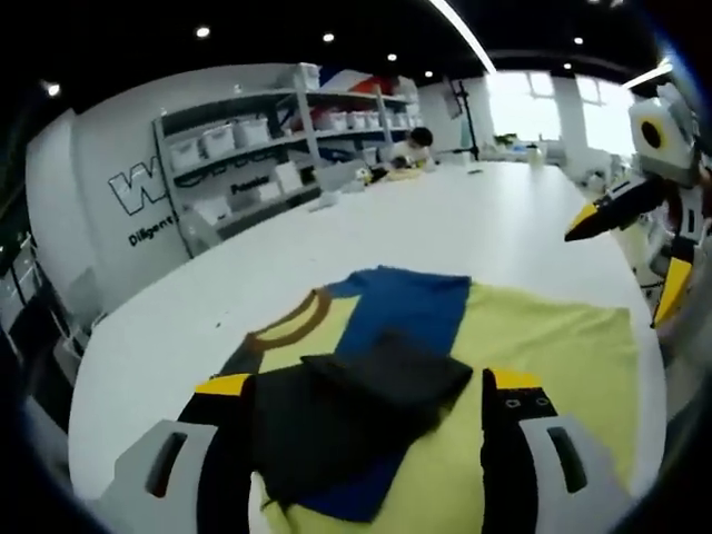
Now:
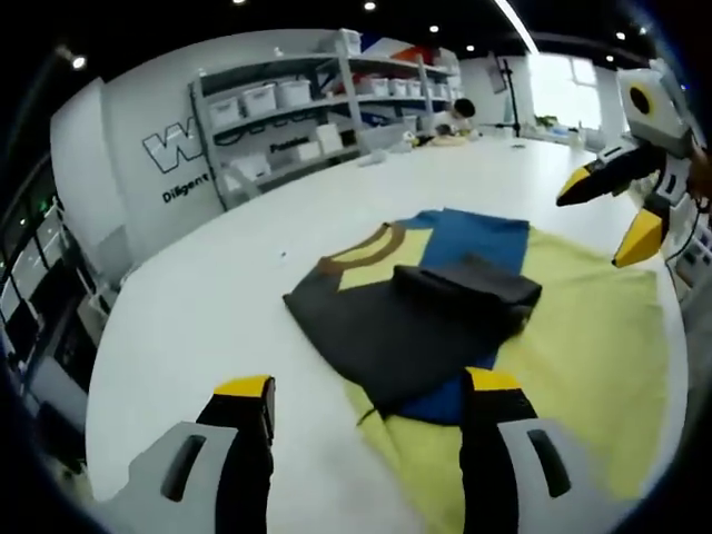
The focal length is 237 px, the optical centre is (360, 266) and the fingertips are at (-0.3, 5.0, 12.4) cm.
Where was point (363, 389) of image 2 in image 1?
[263, 481]
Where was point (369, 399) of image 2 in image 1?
[267, 492]
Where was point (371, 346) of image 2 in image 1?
[278, 437]
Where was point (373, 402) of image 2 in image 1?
[269, 494]
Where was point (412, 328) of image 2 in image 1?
[318, 422]
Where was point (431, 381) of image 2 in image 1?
[329, 478]
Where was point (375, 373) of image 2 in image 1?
[278, 465]
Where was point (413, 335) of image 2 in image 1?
[318, 429]
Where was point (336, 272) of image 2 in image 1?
[259, 351]
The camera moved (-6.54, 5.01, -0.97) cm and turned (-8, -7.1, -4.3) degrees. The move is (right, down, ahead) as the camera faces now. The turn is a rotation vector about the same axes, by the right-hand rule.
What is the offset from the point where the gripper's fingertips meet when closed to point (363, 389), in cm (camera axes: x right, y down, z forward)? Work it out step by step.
In image 1: (263, 481)
Lens distortion: too large to triangulate
Depth ≈ 14.9 cm
Right of the camera ≈ 0.2 cm
Down from the camera ≈ 8.6 cm
Offset = (right, down, depth) - fingertips = (0.2, 8.6, 14.9) - (-0.3, 5.0, 12.4) = (0.5, 3.6, 2.5) cm
Is that point where the fingertips would close? no
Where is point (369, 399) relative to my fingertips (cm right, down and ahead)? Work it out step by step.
In image 1: (267, 492)
Lens distortion: too large to triangulate
Depth ≈ 14.1 cm
Right of the camera ≈ 0.6 cm
Down from the camera ≈ 9.0 cm
Offset = (right, down, depth) - fingertips = (0.6, 9.0, 14.1) - (-0.3, 5.0, 12.4) = (0.9, 4.0, 1.7) cm
Is that point where the fingertips would close? no
